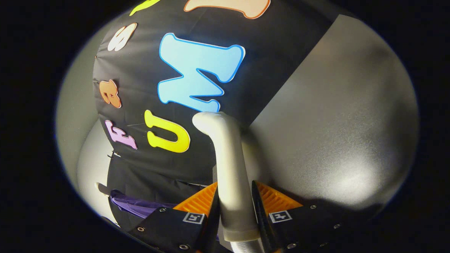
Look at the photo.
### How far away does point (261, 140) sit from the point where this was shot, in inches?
approximately 7.6 inches

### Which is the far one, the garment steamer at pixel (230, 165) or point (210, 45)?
point (210, 45)

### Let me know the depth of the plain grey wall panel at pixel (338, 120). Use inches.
approximately 3.1 inches

